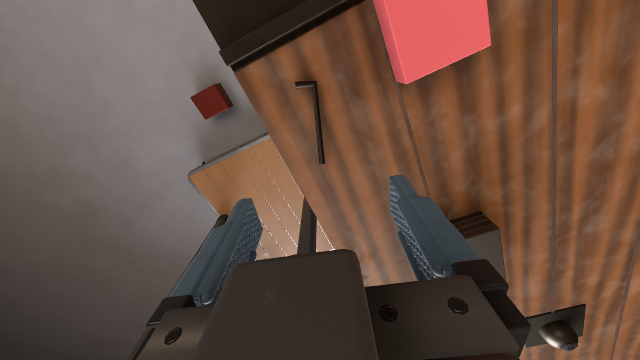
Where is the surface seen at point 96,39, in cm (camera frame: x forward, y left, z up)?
(96.8, 94.3, 59.3)

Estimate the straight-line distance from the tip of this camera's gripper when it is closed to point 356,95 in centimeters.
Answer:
22.6

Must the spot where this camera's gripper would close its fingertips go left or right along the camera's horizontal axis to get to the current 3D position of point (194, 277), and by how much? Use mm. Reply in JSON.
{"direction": "left", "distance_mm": 54}

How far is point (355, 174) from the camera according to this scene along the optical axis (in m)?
0.387

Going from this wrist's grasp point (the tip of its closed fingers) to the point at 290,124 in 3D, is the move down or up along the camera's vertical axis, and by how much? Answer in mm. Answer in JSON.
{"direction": "up", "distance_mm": 101}

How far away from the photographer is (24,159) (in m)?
1.219

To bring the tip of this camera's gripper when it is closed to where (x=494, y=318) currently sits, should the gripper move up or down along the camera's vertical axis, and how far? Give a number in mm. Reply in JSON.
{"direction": "down", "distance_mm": 17}

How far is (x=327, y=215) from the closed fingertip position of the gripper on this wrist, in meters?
0.273

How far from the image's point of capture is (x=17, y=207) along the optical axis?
136.0 centimetres

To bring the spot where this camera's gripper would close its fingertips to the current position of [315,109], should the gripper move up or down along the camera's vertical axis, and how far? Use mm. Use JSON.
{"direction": "up", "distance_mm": 118}

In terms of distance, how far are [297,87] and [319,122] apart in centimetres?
5.7

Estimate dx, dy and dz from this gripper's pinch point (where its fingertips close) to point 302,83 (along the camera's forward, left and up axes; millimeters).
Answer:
(156, 25, 148)

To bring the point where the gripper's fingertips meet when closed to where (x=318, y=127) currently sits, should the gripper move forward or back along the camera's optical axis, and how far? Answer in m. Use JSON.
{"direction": "forward", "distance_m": 0.183}

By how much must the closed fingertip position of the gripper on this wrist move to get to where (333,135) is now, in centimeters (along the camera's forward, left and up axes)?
(19.9, -2.0, 8.6)

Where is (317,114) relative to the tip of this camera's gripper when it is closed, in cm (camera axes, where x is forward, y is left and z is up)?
(17.4, 0.5, 11.1)

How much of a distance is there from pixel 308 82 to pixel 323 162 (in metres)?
0.120

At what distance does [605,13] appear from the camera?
0.284 meters

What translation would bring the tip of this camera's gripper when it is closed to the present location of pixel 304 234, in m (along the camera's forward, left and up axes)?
(0.594, 0.052, -0.162)

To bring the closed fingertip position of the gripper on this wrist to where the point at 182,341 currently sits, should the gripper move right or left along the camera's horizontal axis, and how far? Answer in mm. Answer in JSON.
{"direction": "left", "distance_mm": 39}
